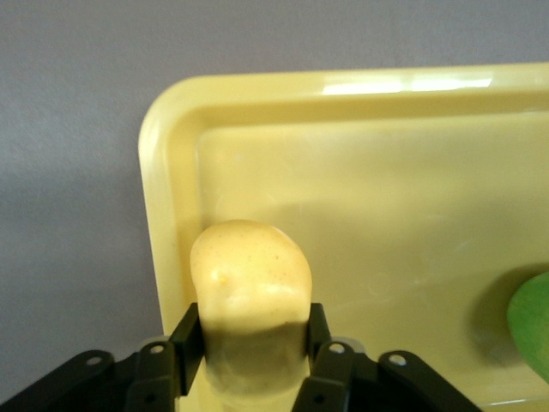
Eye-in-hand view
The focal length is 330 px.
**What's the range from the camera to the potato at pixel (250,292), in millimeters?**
134 mm

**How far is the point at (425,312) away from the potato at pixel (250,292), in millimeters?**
152 mm

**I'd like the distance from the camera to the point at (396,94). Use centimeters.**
17.6 cm

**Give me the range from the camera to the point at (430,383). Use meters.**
0.097 m

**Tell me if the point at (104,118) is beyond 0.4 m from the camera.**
No

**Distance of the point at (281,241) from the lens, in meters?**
0.148 m

